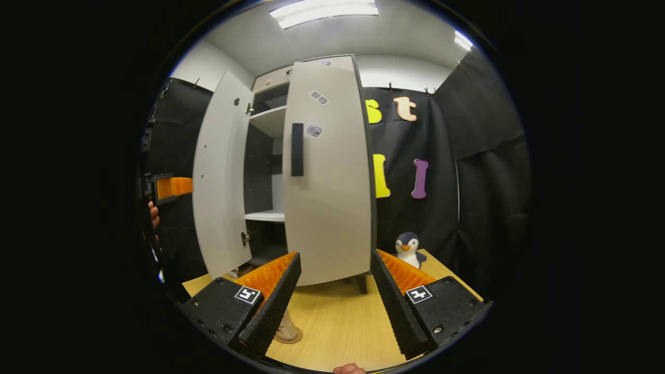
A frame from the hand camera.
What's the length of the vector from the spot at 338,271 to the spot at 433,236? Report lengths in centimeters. 93.3cm
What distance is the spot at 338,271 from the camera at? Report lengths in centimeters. 39.0cm
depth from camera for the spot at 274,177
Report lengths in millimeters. 798mm
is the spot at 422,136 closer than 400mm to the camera no
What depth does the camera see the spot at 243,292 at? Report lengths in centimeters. 6.5cm
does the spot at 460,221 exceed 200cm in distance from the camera no
